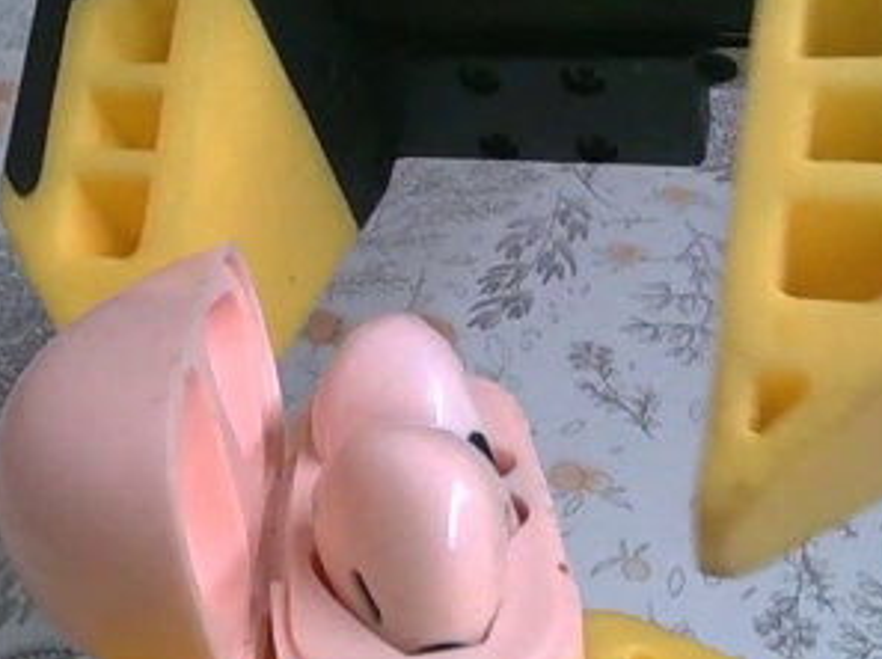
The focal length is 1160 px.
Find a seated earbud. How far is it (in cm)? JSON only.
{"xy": [408, 503], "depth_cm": 7.2}
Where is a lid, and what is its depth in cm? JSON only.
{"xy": [144, 423], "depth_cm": 6.9}
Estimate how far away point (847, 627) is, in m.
0.331
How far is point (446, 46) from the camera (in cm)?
17.4
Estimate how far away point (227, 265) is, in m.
0.094
